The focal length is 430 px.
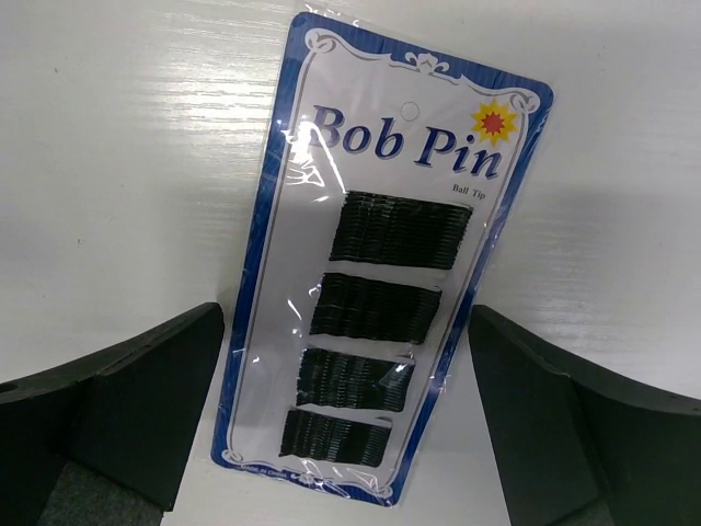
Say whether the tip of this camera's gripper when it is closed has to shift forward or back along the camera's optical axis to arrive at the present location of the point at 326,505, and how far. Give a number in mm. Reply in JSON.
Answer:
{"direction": "forward", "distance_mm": 27}

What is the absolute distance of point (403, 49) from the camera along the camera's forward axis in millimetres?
121

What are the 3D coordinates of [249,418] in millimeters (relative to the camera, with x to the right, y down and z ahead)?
(-42, 60, 164)

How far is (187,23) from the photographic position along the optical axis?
12.1 centimetres

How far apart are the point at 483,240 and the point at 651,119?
5.9cm

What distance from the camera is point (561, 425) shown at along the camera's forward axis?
81 mm

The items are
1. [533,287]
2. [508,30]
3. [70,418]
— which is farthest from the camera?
[533,287]

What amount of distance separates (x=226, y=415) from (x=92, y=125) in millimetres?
111

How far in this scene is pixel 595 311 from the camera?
0.475ft

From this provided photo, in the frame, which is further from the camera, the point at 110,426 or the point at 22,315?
the point at 22,315

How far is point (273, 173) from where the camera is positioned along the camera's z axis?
13.4cm

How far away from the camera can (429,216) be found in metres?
0.136

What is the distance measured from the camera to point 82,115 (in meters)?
0.130

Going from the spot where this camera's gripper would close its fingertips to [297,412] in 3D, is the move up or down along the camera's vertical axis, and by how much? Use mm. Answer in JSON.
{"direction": "down", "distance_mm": 39}

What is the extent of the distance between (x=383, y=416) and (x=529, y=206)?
92 millimetres

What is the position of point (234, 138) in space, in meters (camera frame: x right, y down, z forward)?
(-0.038, -0.037, 0.131)

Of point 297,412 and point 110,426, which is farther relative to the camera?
point 297,412

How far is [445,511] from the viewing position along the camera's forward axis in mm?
175

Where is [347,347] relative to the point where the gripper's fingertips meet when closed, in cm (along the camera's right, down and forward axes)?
(0.1, 1.2, 0.3)

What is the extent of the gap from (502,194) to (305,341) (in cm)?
8.2

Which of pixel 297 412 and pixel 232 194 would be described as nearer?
pixel 232 194

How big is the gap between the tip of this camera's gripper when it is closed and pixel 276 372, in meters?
0.034

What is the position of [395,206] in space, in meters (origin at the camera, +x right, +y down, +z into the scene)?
(0.011, -0.017, 0.136)

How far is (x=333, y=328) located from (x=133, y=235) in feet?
0.242

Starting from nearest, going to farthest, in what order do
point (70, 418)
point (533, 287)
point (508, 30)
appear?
point (70, 418), point (508, 30), point (533, 287)

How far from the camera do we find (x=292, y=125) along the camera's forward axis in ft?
0.423

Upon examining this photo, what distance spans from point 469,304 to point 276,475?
10.4 centimetres
